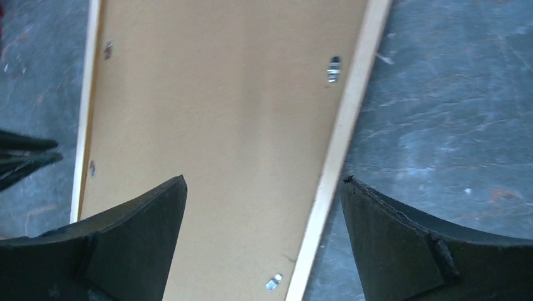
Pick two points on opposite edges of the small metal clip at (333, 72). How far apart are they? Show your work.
Physical size: about 2.3 cm
Opposite edges: (333, 82), (334, 57)
Size in pixels = sqrt((334 - 333)^2 + (82 - 57)^2) = 25 px
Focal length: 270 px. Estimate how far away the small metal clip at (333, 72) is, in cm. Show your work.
Distance from the camera = focal length * physical size / size in pixels = 270 * 2.3 / 25 = 24.8 cm
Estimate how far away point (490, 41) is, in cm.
20.3
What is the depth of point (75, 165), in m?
0.395
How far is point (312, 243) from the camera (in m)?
0.267
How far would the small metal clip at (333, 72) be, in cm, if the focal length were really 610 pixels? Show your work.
Distance from the camera = focal length * physical size / size in pixels = 610 * 2.3 / 25 = 56.1 cm
